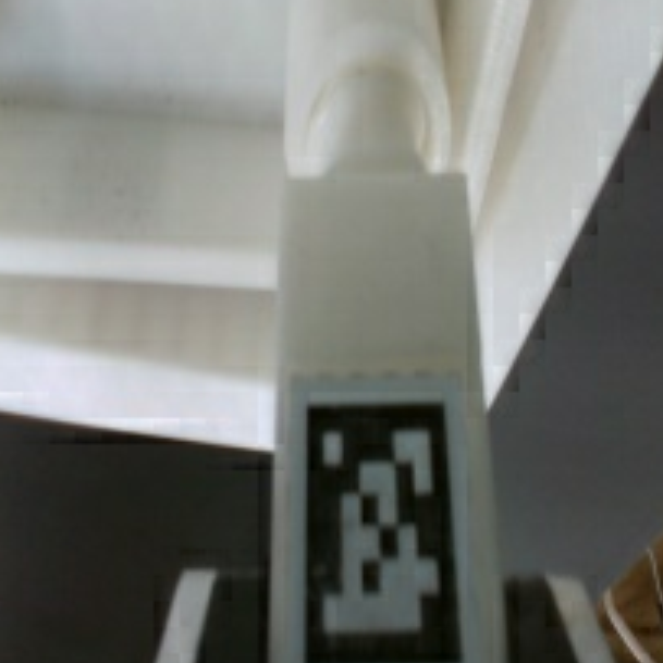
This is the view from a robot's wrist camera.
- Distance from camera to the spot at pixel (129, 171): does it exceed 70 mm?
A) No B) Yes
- B
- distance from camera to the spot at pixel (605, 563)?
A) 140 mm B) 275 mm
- B
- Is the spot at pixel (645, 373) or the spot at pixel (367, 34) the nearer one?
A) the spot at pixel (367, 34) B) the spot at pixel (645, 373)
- A
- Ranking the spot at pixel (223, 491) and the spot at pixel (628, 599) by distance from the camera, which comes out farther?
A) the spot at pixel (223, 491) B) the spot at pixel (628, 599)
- B
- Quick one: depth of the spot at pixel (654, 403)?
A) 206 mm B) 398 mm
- A
